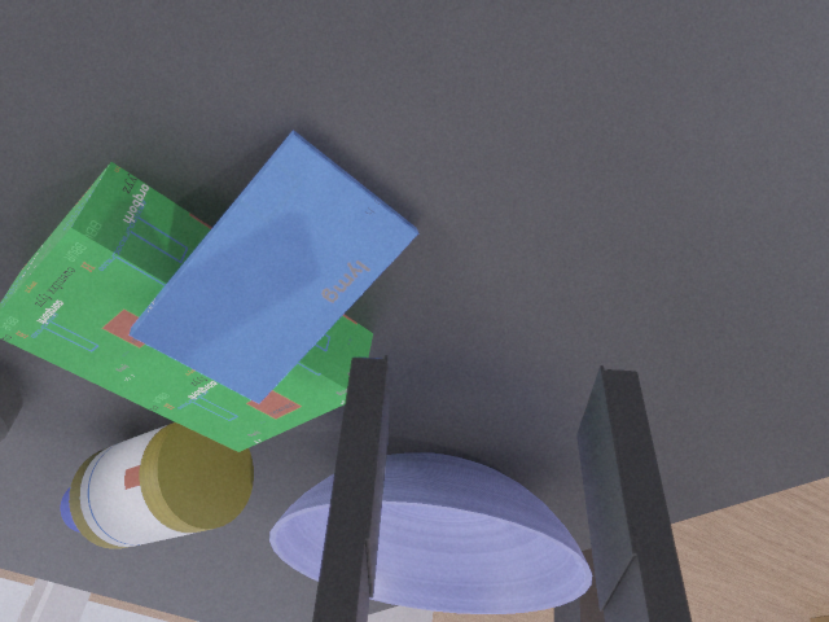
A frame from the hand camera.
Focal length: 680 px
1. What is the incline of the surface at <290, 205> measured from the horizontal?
approximately 28°
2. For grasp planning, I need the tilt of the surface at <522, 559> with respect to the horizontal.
approximately 49°
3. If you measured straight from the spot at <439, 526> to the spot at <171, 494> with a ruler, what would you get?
approximately 0.168 m
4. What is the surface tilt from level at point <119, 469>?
approximately 79°
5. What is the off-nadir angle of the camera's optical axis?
approximately 52°
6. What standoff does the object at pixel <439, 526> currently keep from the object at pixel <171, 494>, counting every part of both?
approximately 0.018 m
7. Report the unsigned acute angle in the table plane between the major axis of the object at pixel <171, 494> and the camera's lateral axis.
approximately 39°
